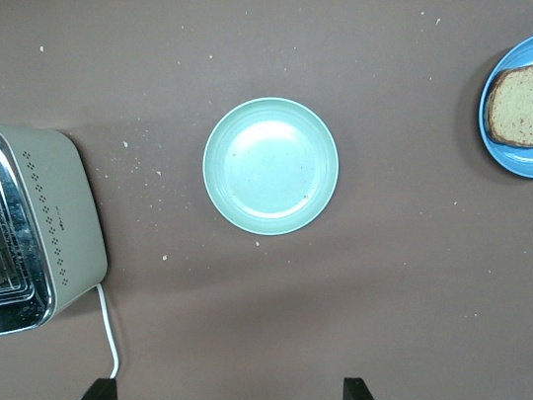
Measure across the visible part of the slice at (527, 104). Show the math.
Physical size ≈ 10.8 cm
Opposite edges: (527, 66), (527, 146)
Size in the image = 146 - 66 = 80 px
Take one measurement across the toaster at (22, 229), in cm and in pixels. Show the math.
Physical size ≈ 24.5 cm
Opposite edges: (22, 127), (22, 330)
Size in the image = 330 - 127 = 203 px
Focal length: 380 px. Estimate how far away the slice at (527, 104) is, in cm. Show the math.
Depth = focal length * physical size / size in the image = 380 * 10.8 / 80 = 51.3 cm
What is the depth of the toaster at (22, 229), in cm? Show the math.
Depth = focal length * physical size / size in the image = 380 * 24.5 / 203 = 45.9 cm
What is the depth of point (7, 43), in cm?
55.3
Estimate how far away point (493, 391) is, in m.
0.66
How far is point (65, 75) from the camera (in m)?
0.56
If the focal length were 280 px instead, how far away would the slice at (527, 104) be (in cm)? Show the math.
Depth = focal length * physical size / size in the image = 280 * 10.8 / 80 = 37.8 cm
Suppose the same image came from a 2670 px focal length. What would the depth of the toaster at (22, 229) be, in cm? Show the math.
Depth = focal length * physical size / size in the image = 2670 * 24.5 / 203 = 322.2 cm
